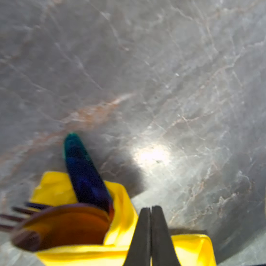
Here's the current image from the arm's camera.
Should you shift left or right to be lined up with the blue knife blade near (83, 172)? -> Left!
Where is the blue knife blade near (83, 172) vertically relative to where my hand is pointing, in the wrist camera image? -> Just 1.1 inches up.
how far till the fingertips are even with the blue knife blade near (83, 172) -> Approx. 0.2 inches.
